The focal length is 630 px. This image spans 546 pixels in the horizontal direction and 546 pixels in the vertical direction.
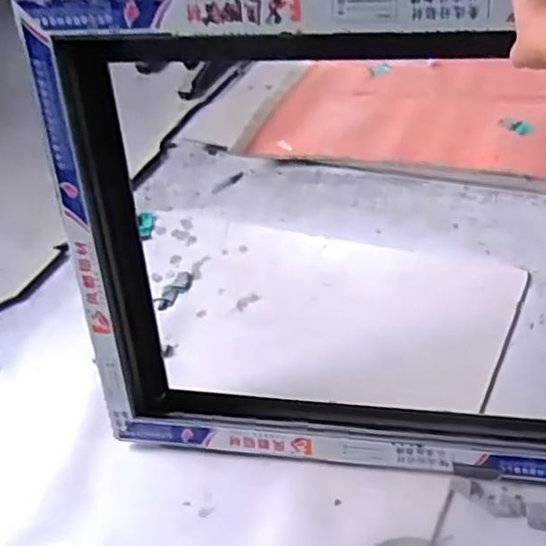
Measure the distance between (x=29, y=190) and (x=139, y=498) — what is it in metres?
0.923

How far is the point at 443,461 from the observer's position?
0.815 m

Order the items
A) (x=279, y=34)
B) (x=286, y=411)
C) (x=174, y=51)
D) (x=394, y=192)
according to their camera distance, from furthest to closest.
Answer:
(x=394, y=192) → (x=286, y=411) → (x=174, y=51) → (x=279, y=34)

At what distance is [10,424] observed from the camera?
1137 millimetres

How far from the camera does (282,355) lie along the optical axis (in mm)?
1093

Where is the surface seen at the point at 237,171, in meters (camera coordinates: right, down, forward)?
(-0.064, -0.217, 1.577)

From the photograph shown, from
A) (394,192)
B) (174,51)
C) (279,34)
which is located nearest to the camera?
(279,34)

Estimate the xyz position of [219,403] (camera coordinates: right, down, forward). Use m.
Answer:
(-0.080, 0.205, 1.010)

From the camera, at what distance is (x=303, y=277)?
1.243 m

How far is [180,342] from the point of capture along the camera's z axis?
1171 millimetres

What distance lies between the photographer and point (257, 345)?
1122mm

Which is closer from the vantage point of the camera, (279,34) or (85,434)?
(279,34)

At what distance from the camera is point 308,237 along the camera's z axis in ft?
4.369

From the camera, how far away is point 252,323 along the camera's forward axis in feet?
3.830

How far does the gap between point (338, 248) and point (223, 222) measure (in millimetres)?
276

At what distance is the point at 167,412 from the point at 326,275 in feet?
1.307

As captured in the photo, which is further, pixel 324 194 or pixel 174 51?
pixel 324 194

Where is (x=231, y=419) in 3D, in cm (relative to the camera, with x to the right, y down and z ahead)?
(-6.0, 22.5, 97.7)

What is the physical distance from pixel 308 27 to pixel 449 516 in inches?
23.94

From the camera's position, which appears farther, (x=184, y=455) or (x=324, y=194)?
(x=324, y=194)

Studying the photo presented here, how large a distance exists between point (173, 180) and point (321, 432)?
34.62 inches

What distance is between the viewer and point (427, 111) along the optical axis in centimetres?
164.3

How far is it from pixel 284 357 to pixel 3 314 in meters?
0.596
